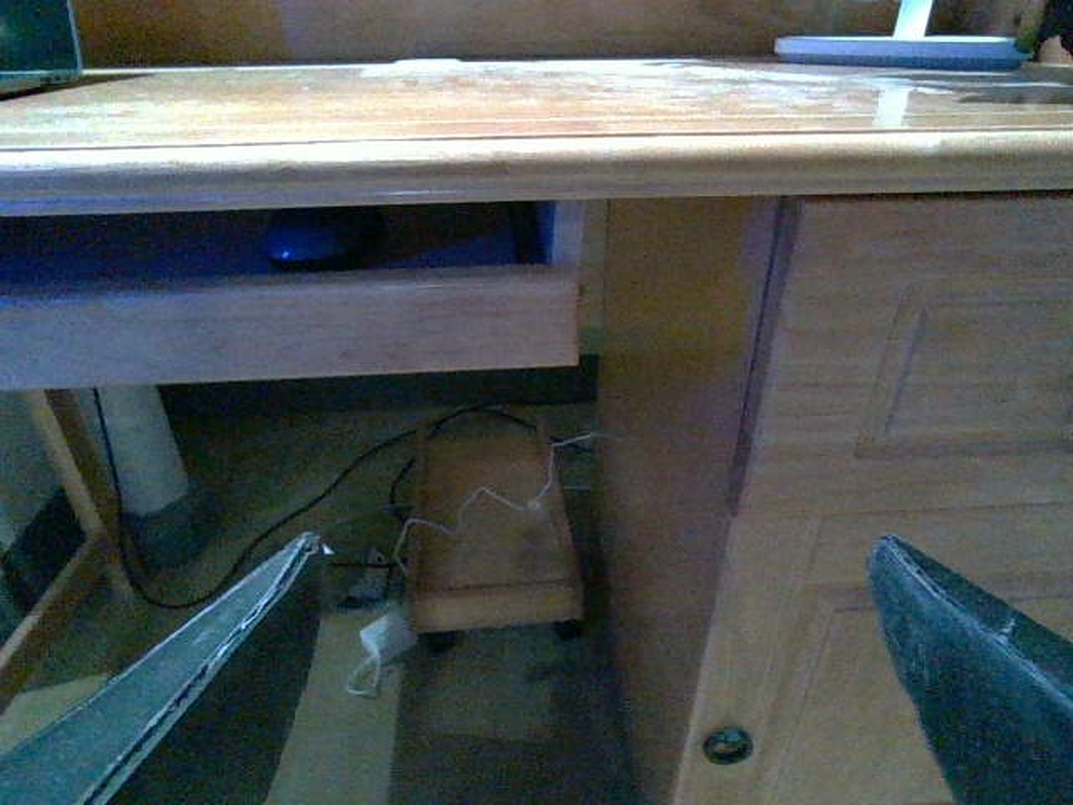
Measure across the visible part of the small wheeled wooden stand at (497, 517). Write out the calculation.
True size ~ 26.5 cm
Edges: (404, 525), (566, 512)
Size in the image = sqrt((566 - 404)**2 + (525 - 512)**2) = 163 px
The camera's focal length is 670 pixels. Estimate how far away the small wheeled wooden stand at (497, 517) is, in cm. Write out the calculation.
Depth = focal length * true size / size in the image = 670 * 26.5 / 163 = 108.9 cm
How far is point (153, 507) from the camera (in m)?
1.164
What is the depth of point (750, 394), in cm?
38.7
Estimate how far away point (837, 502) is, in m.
0.415
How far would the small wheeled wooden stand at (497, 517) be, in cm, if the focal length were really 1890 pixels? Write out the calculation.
Depth = focal length * true size / size in the image = 1890 * 26.5 / 163 = 307.3 cm
